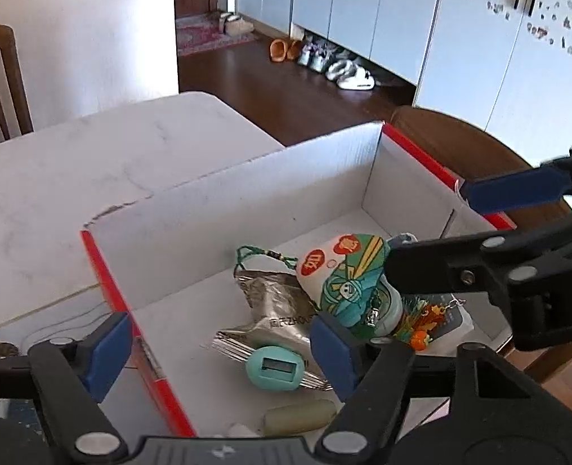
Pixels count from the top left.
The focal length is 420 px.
From the camera's point of view, is the spot at (x=543, y=12) more than 2200 mm away? Return JSON. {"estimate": false}
From the camera's point of view, is the spot at (x=244, y=59) more than 2000 mm away? Return JSON. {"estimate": true}
From the camera's point of view, is the spot at (x=266, y=62) more than 1000 mm away? Return JSON. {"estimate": true}
From the camera's point of view, is the spot at (x=20, y=222) more than 260 mm away? Return JSON. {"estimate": true}
From the camera's point of view, is the spot at (x=147, y=320) more than 600 mm away? Return JSON. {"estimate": false}
From the camera's point of view, is the spot at (x=12, y=19) more than 2000 mm away? Return JSON. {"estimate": false}
What's the as-the-crow-flies distance from the spot at (x=147, y=320) to the spot at (x=543, y=12) (mm)? Return JSON. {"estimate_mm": 1755}
Say the depth of the spot at (x=467, y=322). Measure in mm. Return JSON. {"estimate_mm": 290}
